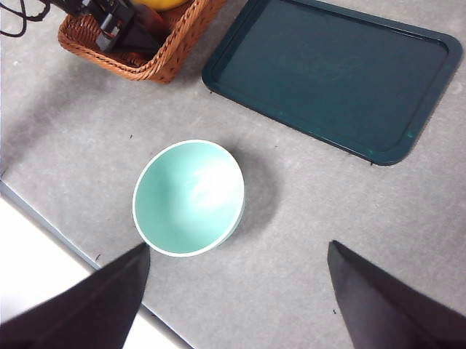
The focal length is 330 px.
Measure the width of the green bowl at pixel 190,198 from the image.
5.0in, roughly.
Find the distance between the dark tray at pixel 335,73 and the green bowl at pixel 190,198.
Straight line: 8.8in.
